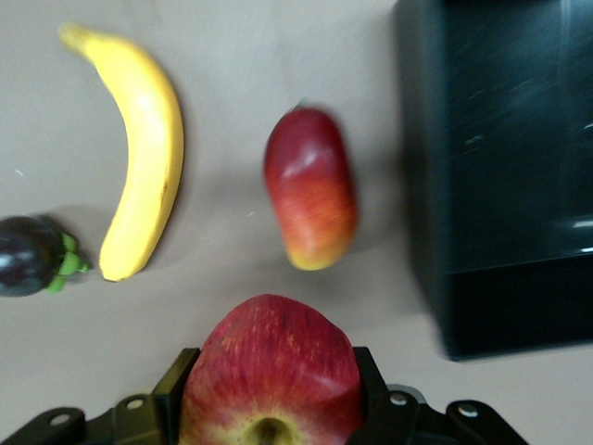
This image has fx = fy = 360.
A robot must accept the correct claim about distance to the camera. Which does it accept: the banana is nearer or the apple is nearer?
The apple is nearer
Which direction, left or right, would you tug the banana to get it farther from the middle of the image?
Left
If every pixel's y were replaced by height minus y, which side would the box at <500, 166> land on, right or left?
Right
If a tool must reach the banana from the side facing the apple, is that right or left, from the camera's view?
Right
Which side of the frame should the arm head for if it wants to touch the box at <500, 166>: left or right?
Right
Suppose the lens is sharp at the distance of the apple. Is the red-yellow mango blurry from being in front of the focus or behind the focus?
Behind the focus
